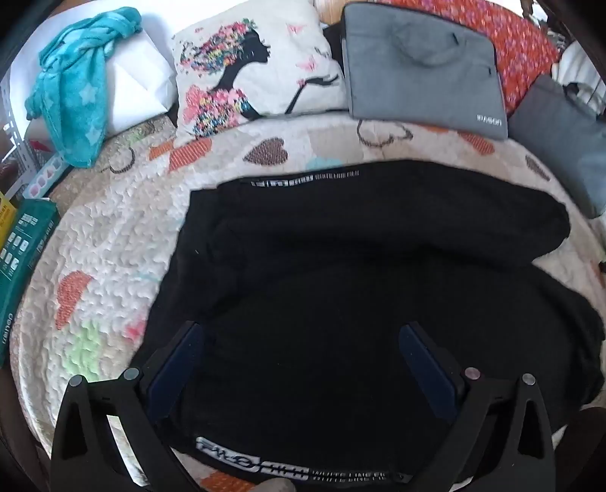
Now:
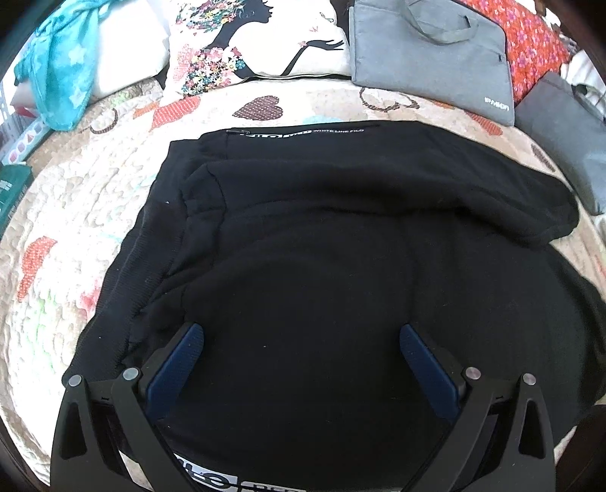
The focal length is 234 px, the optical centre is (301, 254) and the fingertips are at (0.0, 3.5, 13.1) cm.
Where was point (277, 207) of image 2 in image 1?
[288, 257]
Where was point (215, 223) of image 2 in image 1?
[237, 270]
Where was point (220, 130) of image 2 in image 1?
[234, 180]
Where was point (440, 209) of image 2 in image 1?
[428, 248]
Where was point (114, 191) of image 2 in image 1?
[143, 233]
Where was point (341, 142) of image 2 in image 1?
[340, 190]
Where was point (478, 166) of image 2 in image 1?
[464, 200]
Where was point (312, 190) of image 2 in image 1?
[317, 240]
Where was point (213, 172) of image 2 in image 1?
[232, 228]
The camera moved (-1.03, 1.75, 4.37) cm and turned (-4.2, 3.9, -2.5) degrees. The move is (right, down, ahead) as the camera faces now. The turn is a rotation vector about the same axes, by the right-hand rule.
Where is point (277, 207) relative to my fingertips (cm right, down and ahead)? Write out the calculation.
Same point in image 1: (288, 257)
Lens distortion: small
With the camera's turn undone = (288, 257) rotated by (4.2, -3.9, 2.5) degrees = (272, 239)
Parallax in y = 239 − 207 = 32 px
Pixels from centre = 239 − 254 = -15 px
Depth = (focal length × move down − pixels from centre × move ahead) ÷ parallax = (234 × 1.75 − (-15) × 4.37) ÷ 32 = (409.5 − (-65.55)) ÷ 32 = 475.05 ÷ 32 = 14.8 cm
Right of the camera = (x − centre x) × depth ÷ focal length = (277 − 301) × 14.8 ÷ 234 = -1.5 cm
Down from the camera = (y − centre y) × depth ÷ focal length = (207 − 254) × 14.8 ÷ 234 = -3.0 cm
Offset = (right, down, depth) − fingertips = (-1.5, -3.0, 14.8) − (0.0, 3.5, 13.1) = (-1.5, -6.5, 1.7) cm
Between the fingers? no
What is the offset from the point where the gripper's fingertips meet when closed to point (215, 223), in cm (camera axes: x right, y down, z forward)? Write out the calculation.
Same point in image 1: (237, 270)
Lens distortion: too large to triangulate
Depth ≈ 14.5 cm
Right of the camera ≈ -5.7 cm
Down from the camera ≈ -2.1 cm
Offset = (right, down, depth) − fingertips = (-5.7, -2.1, 14.5) − (0.0, 3.5, 13.1) = (-5.7, -5.6, 1.4) cm
Between the fingers? no
